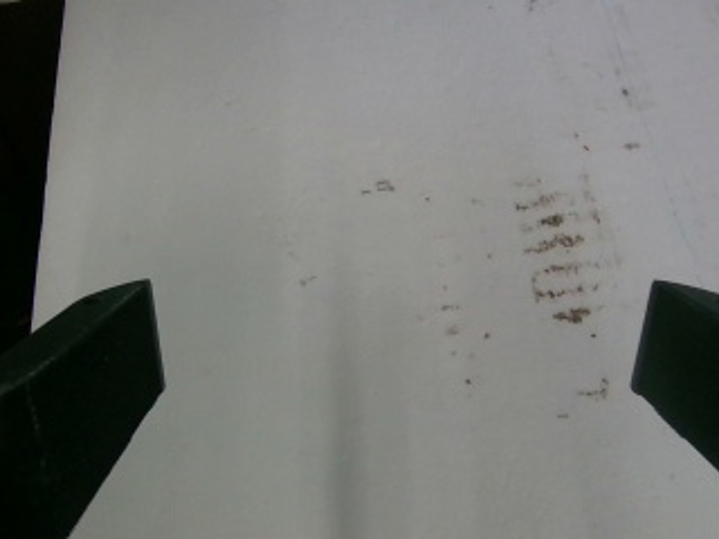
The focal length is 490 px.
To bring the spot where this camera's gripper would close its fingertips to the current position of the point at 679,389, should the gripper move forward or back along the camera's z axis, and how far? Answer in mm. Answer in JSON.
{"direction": "back", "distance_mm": 26}

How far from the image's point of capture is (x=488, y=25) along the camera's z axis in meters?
0.265

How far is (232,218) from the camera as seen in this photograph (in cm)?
22.8

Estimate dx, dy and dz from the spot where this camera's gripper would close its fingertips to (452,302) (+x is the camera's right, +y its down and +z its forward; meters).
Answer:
(0.035, 0.008, 0.106)

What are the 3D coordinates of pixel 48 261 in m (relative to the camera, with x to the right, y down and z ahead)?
(-0.143, -0.004, 0.220)

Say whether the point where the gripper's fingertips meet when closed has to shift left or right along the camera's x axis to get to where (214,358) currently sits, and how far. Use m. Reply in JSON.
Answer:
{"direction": "left", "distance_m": 0.069}

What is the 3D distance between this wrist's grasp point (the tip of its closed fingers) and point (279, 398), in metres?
0.111

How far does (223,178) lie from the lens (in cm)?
23.4

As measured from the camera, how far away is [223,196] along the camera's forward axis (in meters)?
0.232

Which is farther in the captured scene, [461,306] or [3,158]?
[3,158]

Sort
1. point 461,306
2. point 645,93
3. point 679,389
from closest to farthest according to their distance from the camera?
point 679,389
point 461,306
point 645,93

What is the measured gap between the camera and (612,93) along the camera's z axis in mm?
254

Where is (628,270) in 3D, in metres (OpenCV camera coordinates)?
(0.123, 0.001, 0.225)

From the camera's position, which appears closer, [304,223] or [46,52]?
[304,223]

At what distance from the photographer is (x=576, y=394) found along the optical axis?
0.208 metres

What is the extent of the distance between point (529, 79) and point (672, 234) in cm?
10.4

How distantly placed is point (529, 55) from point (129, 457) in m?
0.272

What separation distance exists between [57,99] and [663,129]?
1.016 ft

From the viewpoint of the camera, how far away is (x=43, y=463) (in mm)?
62

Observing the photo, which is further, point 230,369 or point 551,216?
point 551,216

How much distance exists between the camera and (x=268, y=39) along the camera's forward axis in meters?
0.259

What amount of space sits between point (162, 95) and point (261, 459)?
18.4 cm

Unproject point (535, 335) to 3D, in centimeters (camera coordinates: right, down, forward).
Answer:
(7.7, 2.9, 21.5)

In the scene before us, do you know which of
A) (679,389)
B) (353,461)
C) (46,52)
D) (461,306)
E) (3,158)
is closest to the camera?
(679,389)

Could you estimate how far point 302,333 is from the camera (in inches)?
8.39

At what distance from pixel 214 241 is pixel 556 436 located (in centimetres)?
17.1

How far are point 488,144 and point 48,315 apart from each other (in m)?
0.220
